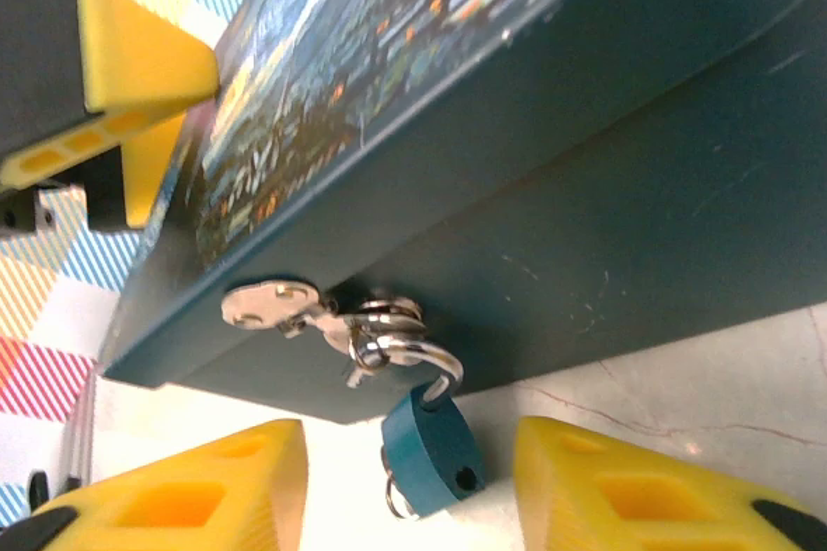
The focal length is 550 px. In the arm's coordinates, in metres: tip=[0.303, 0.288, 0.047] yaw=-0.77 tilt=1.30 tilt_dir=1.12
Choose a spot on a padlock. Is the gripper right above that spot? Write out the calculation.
Padlock: at (428, 449)
Where the gripper would land: (545, 484)
Gap right in the image ≈ -0.012 m
Gap up in the image ≈ 0.007 m
Image right, in the arm's axes = (cos(yaw), sin(yaw)) = (cos(-0.77), sin(-0.77)) = (0.718, -0.696)
Image up, in the arm's axes = (-sin(yaw), cos(yaw)) = (0.696, 0.718)
Move = gap right × image right + gap up × image up = -0.012 × (0.718, -0.696) + 0.007 × (0.696, 0.718) = (-0.004, 0.013) m
Goal = tip + move = (0.303, 0.288) + (-0.004, 0.013) = (0.299, 0.301) m
Distance to move = √((-0.004)² + 0.013²) = 0.014 m
Lined up (within 0.02 m)? 0.014 < 0.02, so yes
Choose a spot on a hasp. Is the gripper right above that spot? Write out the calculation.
Hasp: at (316, 310)
Where the gripper would land: (545, 484)
Gap right in the image ≈ 0.001 m
Gap up in the image ≈ 0.018 m
Image right, in the arm's axes = (cos(yaw), sin(yaw)) = (cos(-0.77), sin(-0.77)) = (0.718, -0.696)
Image up, in the arm's axes = (-sin(yaw), cos(yaw)) = (0.696, 0.718)
Move = gap right × image right + gap up × image up = 0.001 × (0.718, -0.696) + 0.018 × (0.696, 0.718) = (0.013, 0.012) m
Goal = tip + move = (0.303, 0.288) + (0.013, 0.012) = (0.316, 0.300) m
Distance to move = √(0.013² + 0.012²) = 0.018 m
Lined up (within 0.02 m)? 0.018 < 0.02, so yes
